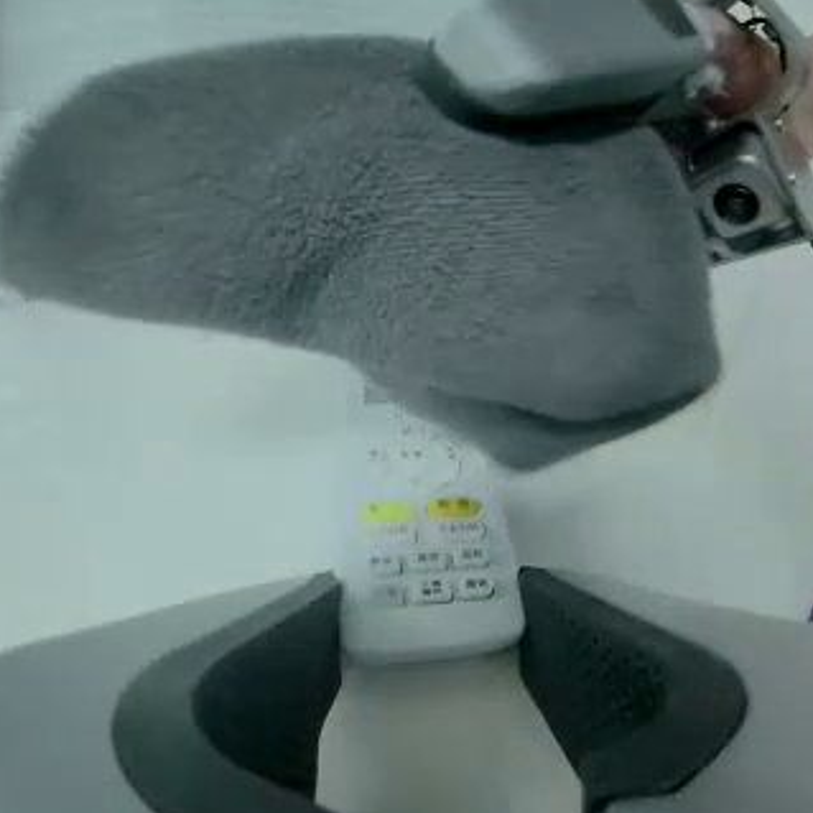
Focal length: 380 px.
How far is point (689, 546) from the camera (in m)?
0.129
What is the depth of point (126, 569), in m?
0.103
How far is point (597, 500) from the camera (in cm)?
15.0
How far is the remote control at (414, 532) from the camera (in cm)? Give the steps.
True span ≈ 3.3 cm
Endpoints: (347, 532), (508, 532)
Span in pixels = 508 − 347 = 161 px
Depth = focal length × true span / span in pixels = 380 × 3.3 / 161 = 7.8 cm
